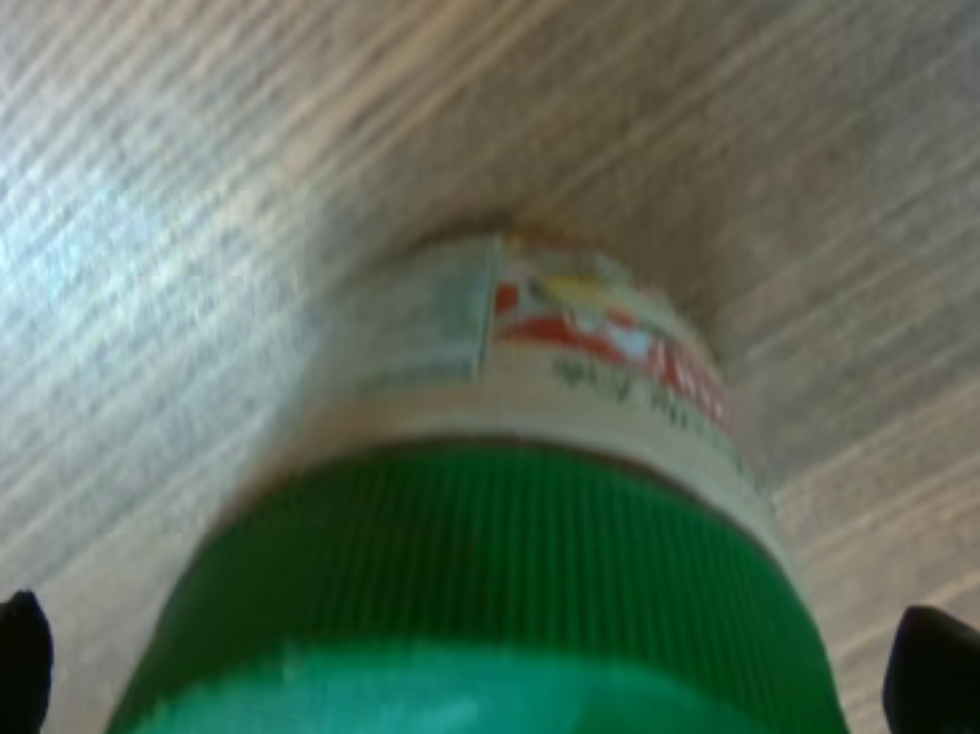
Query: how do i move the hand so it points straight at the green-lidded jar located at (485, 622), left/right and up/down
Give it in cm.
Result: Shift it 0.2 cm to the right and 2.7 cm up.
